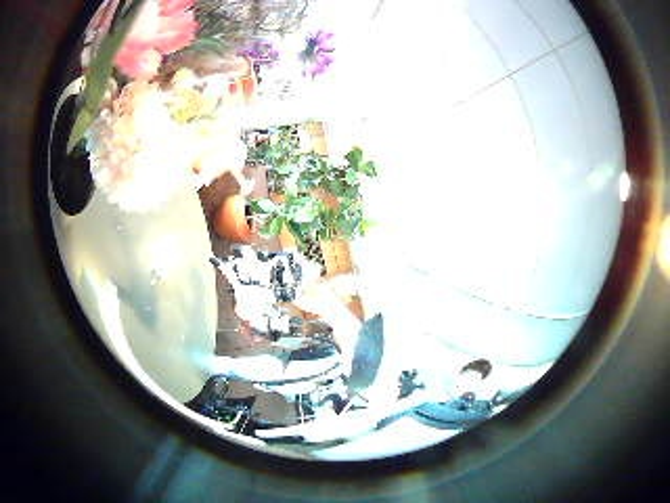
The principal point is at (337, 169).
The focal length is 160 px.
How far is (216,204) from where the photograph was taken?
6.098 ft

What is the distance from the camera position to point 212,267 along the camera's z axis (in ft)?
1.719
